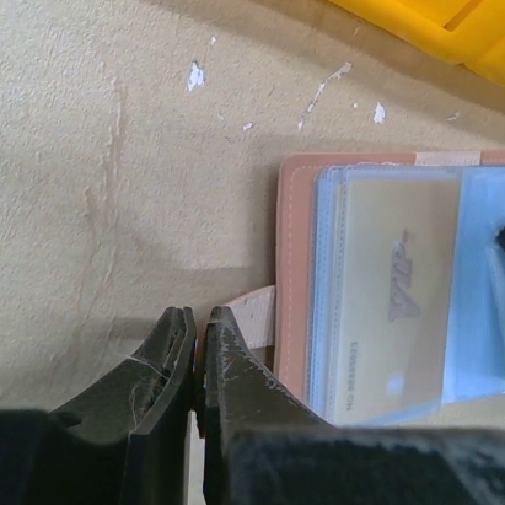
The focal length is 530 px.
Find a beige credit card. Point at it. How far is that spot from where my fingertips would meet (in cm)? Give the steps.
Where the fingertips would meet: pixel (202, 320), depth: about 14.8 cm
Beige credit card: pixel (397, 219), depth: about 18.3 cm
Forward = object depth - fingertip depth = 18.3 - 14.8 = 3.5 cm
Right of the fingertips: about 6.6 cm
Down from the fingertips: about -2.9 cm
Total distance = sqrt(forward^2 + right^2 + down^2) = sqrt(3.5^2 + 6.6^2 + (-2.9)^2) = 8.0 cm
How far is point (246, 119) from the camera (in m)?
0.169
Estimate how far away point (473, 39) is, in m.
0.157
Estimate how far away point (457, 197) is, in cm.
19.6
